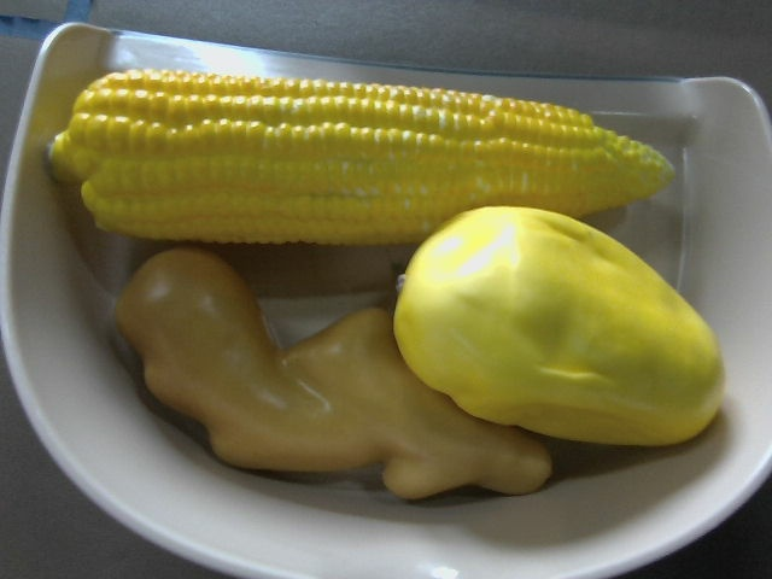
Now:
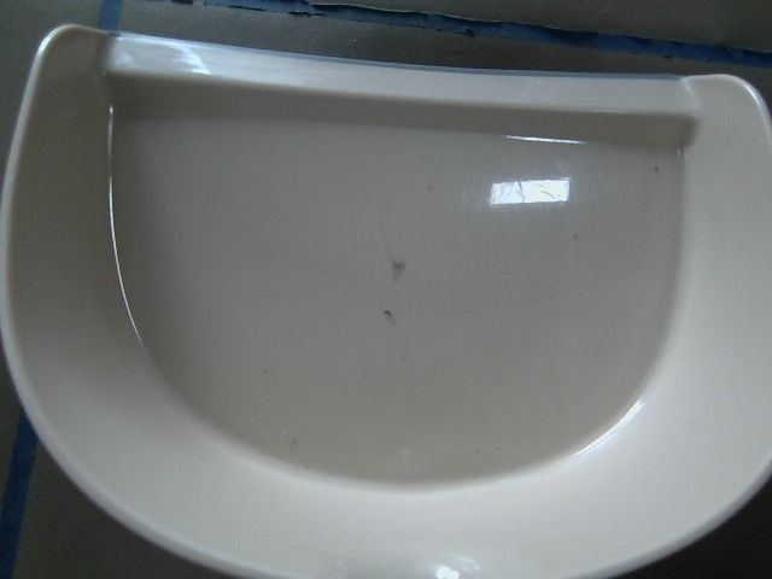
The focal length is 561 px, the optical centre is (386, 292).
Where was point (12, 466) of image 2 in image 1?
out of view
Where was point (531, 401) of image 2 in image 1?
out of view
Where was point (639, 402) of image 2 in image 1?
out of view
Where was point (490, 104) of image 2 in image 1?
hidden
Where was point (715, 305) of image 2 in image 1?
out of view
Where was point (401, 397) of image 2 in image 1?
out of view
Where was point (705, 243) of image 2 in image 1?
out of view
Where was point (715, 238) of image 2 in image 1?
out of view
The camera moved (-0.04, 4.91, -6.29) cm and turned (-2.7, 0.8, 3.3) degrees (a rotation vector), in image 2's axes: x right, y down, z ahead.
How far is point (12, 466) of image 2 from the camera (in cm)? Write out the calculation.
Match in image 1: out of view, so can't triangulate
Depth ≈ 25.0 cm
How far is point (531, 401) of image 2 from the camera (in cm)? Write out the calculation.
Match in image 1: out of view, so can't triangulate
Depth ≈ 24.4 cm
